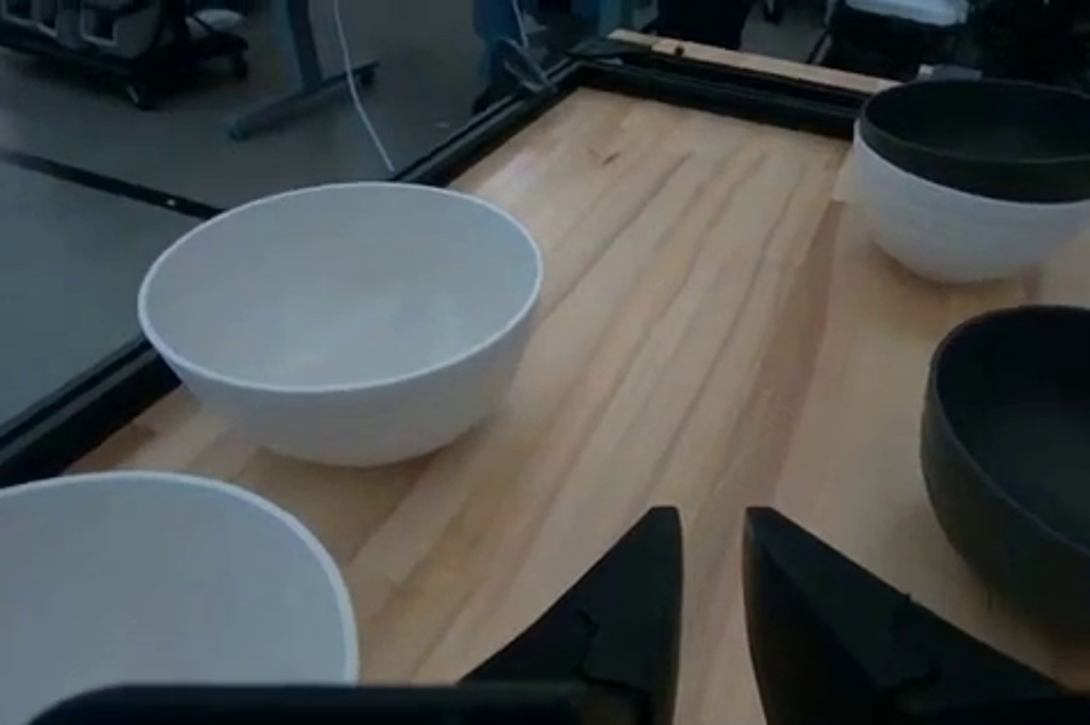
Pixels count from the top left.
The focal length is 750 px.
To tow the white bowl at (x=338, y=306) further from the centre of the photo, which side of it should the rope be tied to, left or right? Return JSON. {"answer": "left"}
Mirror this picture across its horizontal midline: is the white bowl at (x=338, y=306) now right or left of centre? Return JSON. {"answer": "left"}
